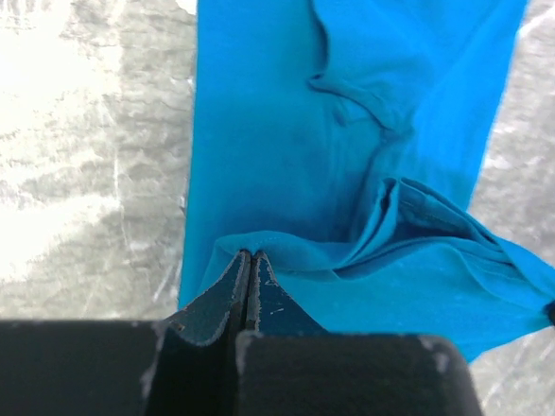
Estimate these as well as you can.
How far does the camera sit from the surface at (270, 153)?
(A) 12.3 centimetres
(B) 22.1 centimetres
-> B
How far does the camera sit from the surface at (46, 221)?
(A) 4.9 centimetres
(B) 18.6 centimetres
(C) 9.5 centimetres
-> B
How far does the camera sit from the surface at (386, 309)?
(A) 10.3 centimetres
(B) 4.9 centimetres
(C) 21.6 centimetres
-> C
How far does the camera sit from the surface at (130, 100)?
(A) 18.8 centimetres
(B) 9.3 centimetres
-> A
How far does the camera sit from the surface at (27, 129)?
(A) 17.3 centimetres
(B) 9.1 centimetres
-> A
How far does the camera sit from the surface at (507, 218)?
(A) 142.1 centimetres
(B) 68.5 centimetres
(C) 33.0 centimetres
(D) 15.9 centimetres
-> C
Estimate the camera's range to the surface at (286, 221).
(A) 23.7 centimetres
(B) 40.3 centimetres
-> A
